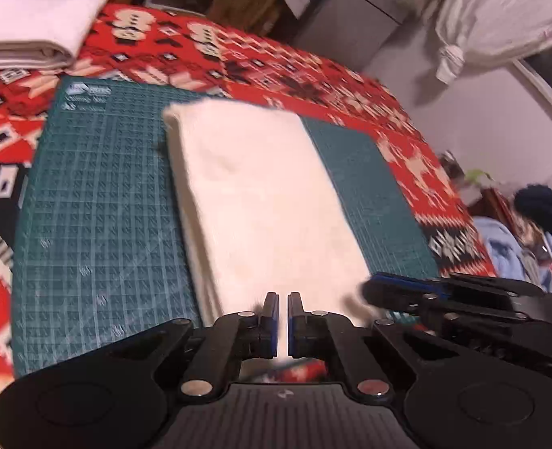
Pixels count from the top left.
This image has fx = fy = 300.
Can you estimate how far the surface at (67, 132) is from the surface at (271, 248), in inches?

approx 8.0 in

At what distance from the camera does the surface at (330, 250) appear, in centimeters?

Estimated at 22.8 cm.

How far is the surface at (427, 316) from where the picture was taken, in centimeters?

About 16.1 cm.

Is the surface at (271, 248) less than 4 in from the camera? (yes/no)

No

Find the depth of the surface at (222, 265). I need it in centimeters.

Looks like 17.6 cm.

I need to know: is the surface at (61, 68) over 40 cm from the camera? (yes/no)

No

